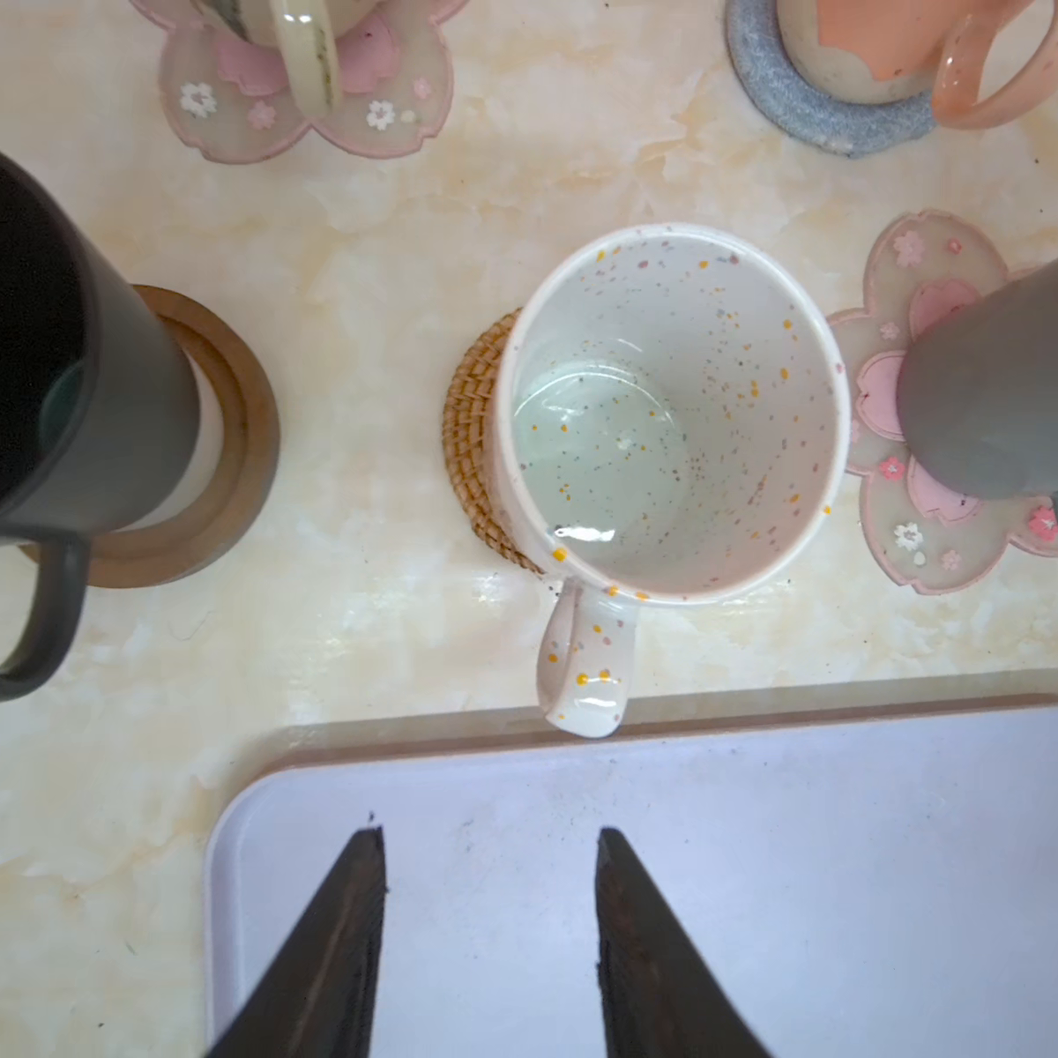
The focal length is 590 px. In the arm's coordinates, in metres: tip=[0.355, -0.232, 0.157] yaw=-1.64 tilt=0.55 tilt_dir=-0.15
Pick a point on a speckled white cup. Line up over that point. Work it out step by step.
Speckled white cup: at (661, 413)
Going straight down, the gripper lands at: (462, 687)
Error right in the image ≈ 0.079 m
Error up in the image ≈ 0.102 m
Image right, in the arm's axes = (cos(yaw), sin(yaw)) = (cos(-1.64), sin(-1.64)) = (-0.069, -0.998)
Image up, in the arm's axes = (-sin(yaw), cos(yaw)) = (0.998, -0.069)
Move = error right * image right + error up * image up = 0.079 * (-0.069, -0.998) + 0.102 * (0.998, -0.069) = (0.096, -0.086) m
Goal = tip + move = (0.355, -0.232) + (0.096, -0.086) = (0.451, -0.318) m
Length of the move = sqrt(0.096^2 + (-0.086)^2) = 0.129 m
Lined up to begin with (within 0.02 m)? 0.129 >= 0.02, so no
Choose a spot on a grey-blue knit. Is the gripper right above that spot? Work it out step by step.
Grey-blue knit: at (780, 100)
Going straight down, the gripper lands at: (462, 687)
Error right in the image ≈ 0.138 m
Error up in the image ≈ 0.234 m
Image right, in the arm's axes = (cos(yaw), sin(yaw)) = (cos(-1.64), sin(-1.64)) = (-0.069, -0.998)
Image up, in the arm's axes = (-sin(yaw), cos(yaw)) = (0.998, -0.069)
Move = error right * image right + error up * image up = 0.138 * (-0.069, -0.998) + 0.234 * (0.998, -0.069) = (0.224, -0.154) m
Goal = tip + move = (0.355, -0.232) + (0.224, -0.154) = (0.579, -0.386) m
Length of the move = sqrt(0.224^2 + (-0.154)^2) = 0.272 m
Lined up (within 0.02 m)? 0.272 >= 0.02, so no
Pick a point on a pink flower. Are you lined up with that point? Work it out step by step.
Pink flower: at (882, 512)
Going straight down, the gripper lands at: (462, 687)
Error right in the image ≈ 0.180 m
Error up in the image ≈ 0.067 m
Image right, in the arm's axes = (cos(yaw), sin(yaw)) = (cos(-1.64), sin(-1.64)) = (-0.069, -0.998)
Image up, in the arm's axes = (-sin(yaw), cos(yaw)) = (0.998, -0.069)
Move = error right * image right + error up * image up = 0.180 * (-0.069, -0.998) + 0.067 * (0.998, -0.069) = (0.054, -0.184) m
Goal = tip + move = (0.355, -0.232) + (0.054, -0.184) = (0.409, -0.416) m
Length of the move = sqrt(0.054^2 + (-0.184)^2) = 0.192 m
Lined up (within 0.02 m)? 0.192 >= 0.02, so no
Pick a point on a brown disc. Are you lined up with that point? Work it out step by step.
Brown disc: at (241, 439)
Going straight down, the gripper lands at: (462, 687)
Error right in the image ≈ -0.087 m
Error up in the image ≈ 0.091 m
Image right, in the arm's axes = (cos(yaw), sin(yaw)) = (cos(-1.64), sin(-1.64)) = (-0.069, -0.998)
Image up, in the arm's axes = (-sin(yaw), cos(yaw)) = (0.998, -0.069)
Move = error right * image right + error up * image up = -0.087 * (-0.069, -0.998) + 0.091 * (0.998, -0.069) = (0.097, 0.081) m
Goal = tip + move = (0.355, -0.232) + (0.097, 0.081) = (0.452, -0.151) m
Length of the move = sqrt(0.097^2 + 0.081^2) = 0.126 m
Lined up (within 0.02 m)? 0.126 >= 0.02, so no
